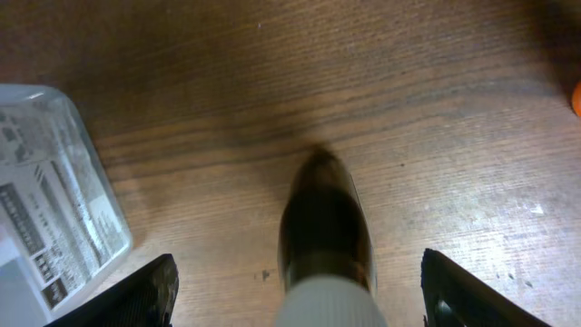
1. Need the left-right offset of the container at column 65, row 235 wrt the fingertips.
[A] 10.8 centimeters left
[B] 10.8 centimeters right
A
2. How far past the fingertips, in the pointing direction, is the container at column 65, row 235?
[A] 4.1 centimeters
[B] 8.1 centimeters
A
